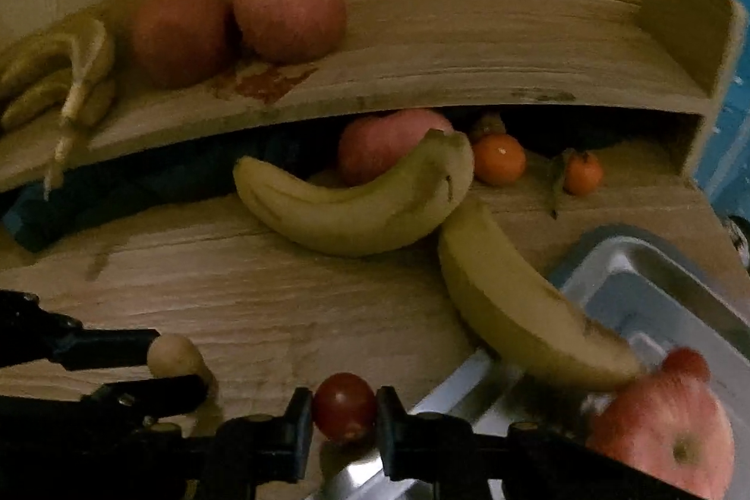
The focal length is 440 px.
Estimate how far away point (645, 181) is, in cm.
23.6
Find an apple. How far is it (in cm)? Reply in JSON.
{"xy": [666, 425], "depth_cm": 11.0}
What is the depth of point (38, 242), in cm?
27.7
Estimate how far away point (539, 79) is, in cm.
20.3
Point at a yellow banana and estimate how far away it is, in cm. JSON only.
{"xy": [385, 213], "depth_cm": 19.6}
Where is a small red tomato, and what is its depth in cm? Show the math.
Position in the image: (343, 404)
Endpoints: (344, 373), (344, 443)
Size in pixels = 443 - 373 = 70 px
Physical size ≈ 2.4 cm
Depth = focal length · physical size / size in pixels = 440 · 2.4 / 70 = 15.1 cm
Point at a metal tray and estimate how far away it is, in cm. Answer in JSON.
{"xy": [627, 275], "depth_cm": 19.9}
